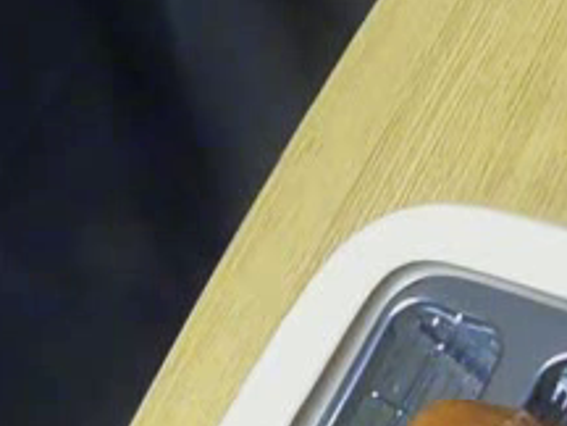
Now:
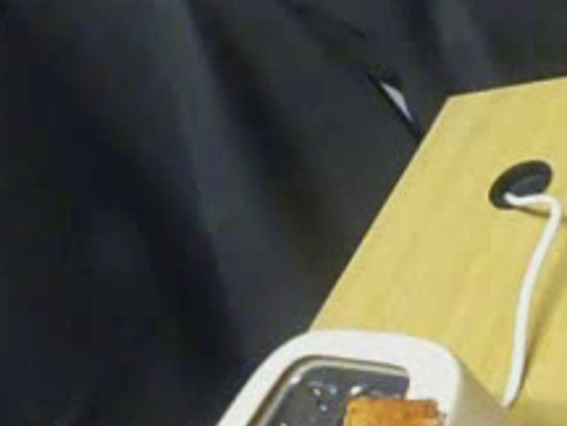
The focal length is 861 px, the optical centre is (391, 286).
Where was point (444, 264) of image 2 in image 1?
[524, 32]
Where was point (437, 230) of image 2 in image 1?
out of view
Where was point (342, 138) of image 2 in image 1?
out of view
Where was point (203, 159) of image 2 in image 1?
out of view
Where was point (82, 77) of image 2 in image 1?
out of view
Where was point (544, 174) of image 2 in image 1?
out of view
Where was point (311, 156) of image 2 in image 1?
out of view
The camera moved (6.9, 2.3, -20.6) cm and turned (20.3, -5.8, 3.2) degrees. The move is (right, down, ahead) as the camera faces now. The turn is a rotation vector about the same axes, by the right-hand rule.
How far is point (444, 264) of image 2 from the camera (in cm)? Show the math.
Same point in image 1: (524, 32)
Lens distortion: too large to triangulate
Estimated depth ≈ 64.7 cm
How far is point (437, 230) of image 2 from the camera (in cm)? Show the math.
Same point in image 1: out of view, so can't triangulate
Estimated depth ≈ 68.6 cm
